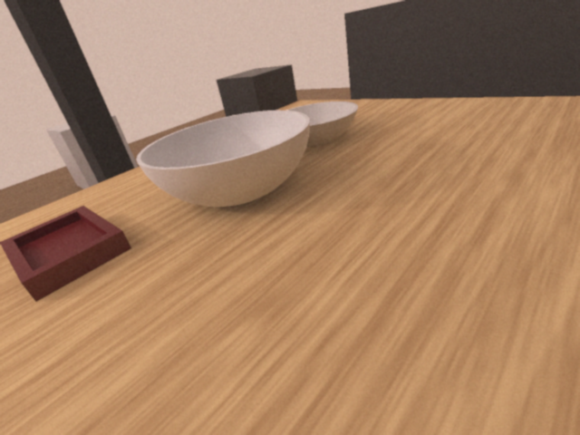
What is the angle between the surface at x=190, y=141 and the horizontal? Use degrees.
71°
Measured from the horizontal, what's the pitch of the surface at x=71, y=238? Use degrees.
0°
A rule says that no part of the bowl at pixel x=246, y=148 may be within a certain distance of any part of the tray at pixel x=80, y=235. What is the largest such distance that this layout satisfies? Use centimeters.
4.1cm
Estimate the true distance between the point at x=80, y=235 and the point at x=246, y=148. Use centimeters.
16.8cm
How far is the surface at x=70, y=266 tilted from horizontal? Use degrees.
90°
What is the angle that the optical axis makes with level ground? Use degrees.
30°
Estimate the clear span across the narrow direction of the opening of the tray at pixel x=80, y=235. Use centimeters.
4.7cm
